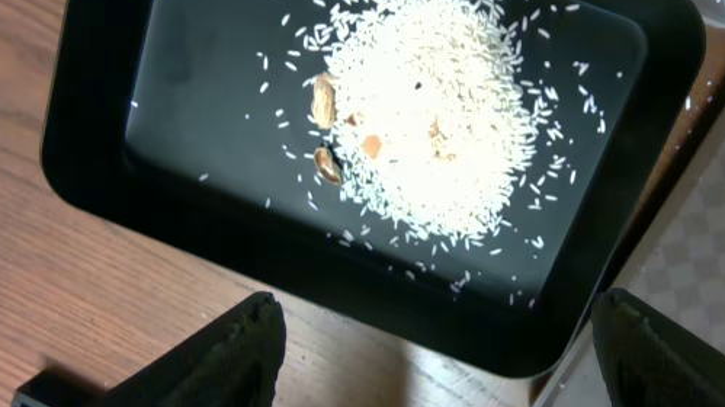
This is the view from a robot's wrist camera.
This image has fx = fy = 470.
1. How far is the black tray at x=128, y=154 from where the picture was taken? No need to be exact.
about 11 inches
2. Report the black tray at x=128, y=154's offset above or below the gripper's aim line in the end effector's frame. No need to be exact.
down: 2 inches
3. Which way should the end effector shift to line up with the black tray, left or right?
left
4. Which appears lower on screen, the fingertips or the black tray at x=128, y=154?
the fingertips
